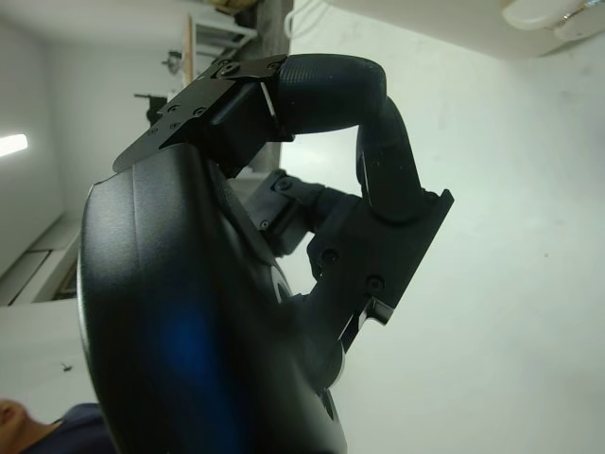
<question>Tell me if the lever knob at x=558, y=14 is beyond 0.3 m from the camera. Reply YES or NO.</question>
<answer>NO</answer>
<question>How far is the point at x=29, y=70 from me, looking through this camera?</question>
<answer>about 2.581 m</answer>
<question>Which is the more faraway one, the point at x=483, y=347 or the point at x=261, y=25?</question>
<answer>the point at x=261, y=25</answer>
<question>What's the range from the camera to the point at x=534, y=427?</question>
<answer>about 0.201 m</answer>
